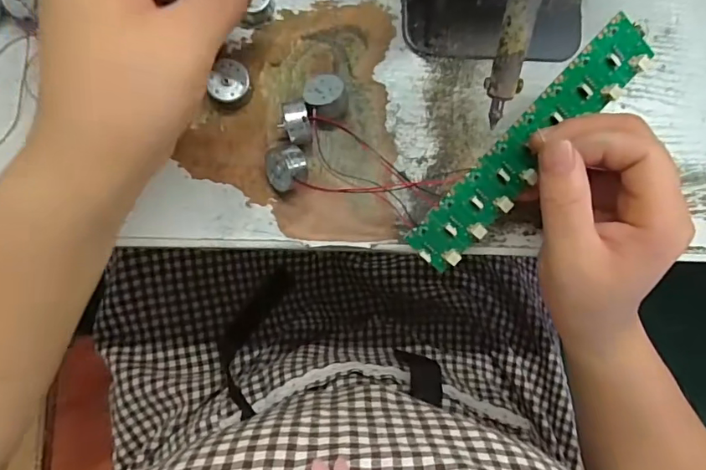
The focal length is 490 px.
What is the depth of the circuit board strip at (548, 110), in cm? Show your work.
Edges: (641, 28), (424, 259)
Real size ≈ 16.4 cm
Size in the image = √((641 − 424)² + (259 − 28)²) = 317 px
Distance = focal length × real size / size in the image = 490 × 16.4 / 317 = 25.4 cm
